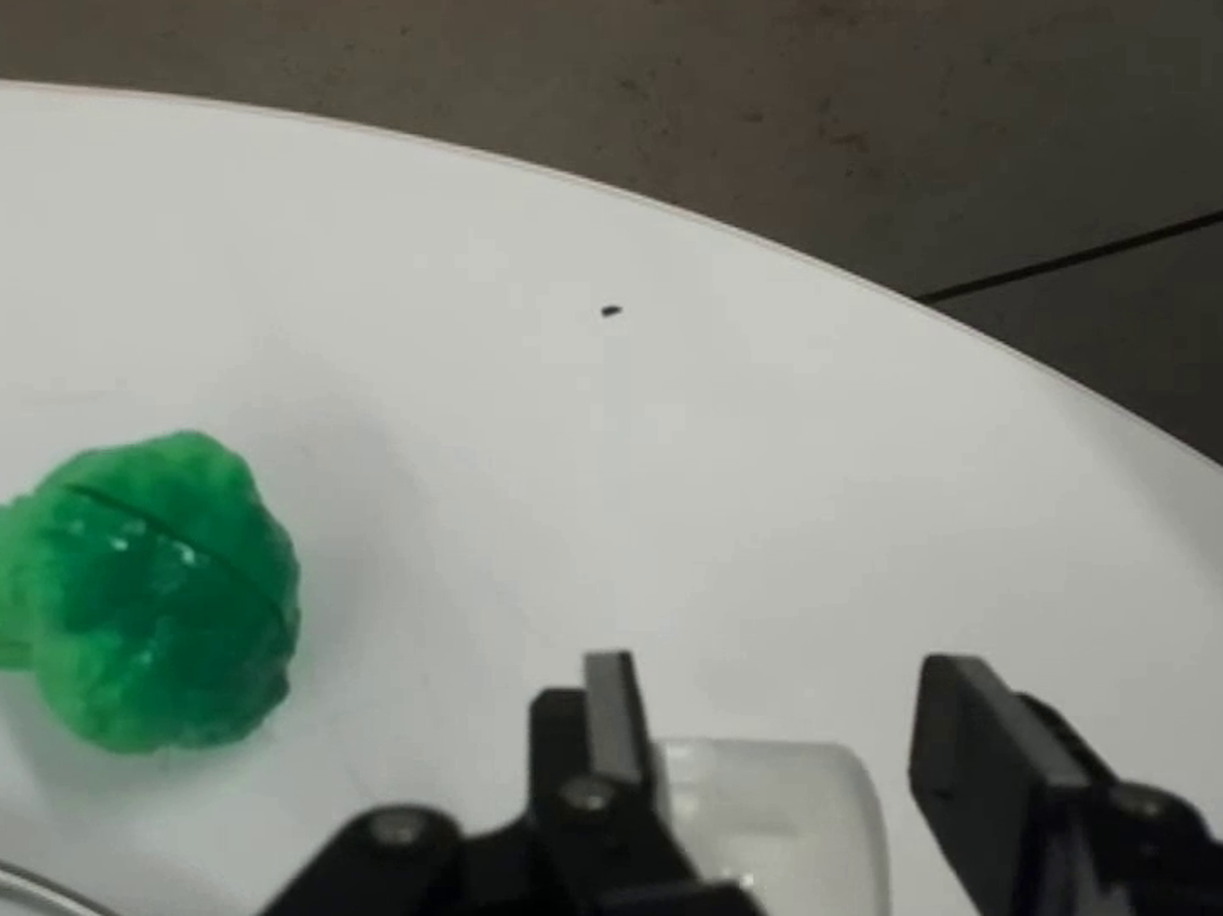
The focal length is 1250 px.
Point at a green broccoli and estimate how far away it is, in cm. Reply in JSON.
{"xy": [145, 596], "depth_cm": 18.8}
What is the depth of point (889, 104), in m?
1.078
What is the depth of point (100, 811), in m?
0.230
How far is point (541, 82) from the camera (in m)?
1.064
